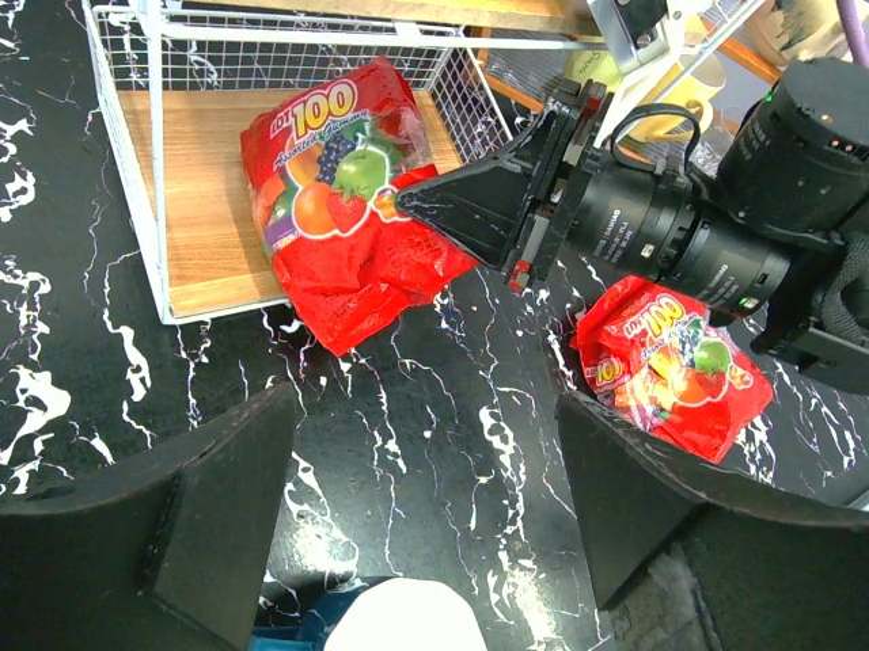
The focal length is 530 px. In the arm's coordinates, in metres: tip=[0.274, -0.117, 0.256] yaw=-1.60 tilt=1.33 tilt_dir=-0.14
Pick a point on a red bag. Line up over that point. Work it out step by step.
Red bag: pixel (671, 372)
Where the gripper would land: (285, 501)
Gap right in the image ~ 0.320 m
Gap up in the image ~ 0.125 m
Image right, in the arm's axes = (cos(yaw), sin(yaw)) = (cos(-1.60), sin(-1.60)) = (-0.029, -1.000)
Image up, in the arm's axes = (-sin(yaw), cos(yaw)) = (1.000, -0.029)
Move = gap right * image right + gap up * image up = 0.320 * (-0.029, -1.000) + 0.125 * (1.000, -0.029) = (0.116, -0.324) m
Goal = tip + move = (0.274, -0.117) + (0.116, -0.324) = (0.390, -0.441) m
Distance to move = sqrt(0.116**2 + (-0.324)**2) = 0.344 m
Lined up already (within 0.02 m)? 0.344 >= 0.02, so no
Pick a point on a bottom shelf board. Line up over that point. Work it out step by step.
Bottom shelf board: pixel (219, 263)
Where the gripper would land: (285, 501)
Gap right in the image ~ -0.070 m
Gap up in the image ~ 0.159 m
Image right, in the arm's axes = (cos(yaw), sin(yaw)) = (cos(-1.60), sin(-1.60)) = (-0.029, -1.000)
Image up, in the arm's axes = (-sin(yaw), cos(yaw)) = (1.000, -0.029)
Move = gap right * image right + gap up * image up = -0.070 * (-0.029, -1.000) + 0.159 * (1.000, -0.029) = (0.161, 0.065) m
Goal = tip + move = (0.274, -0.117) + (0.161, 0.065) = (0.435, -0.052) m
Distance to move = sqrt(0.161**2 + 0.065**2) = 0.174 m
Lined up already (within 0.02 m)? 0.174 >= 0.02, so no
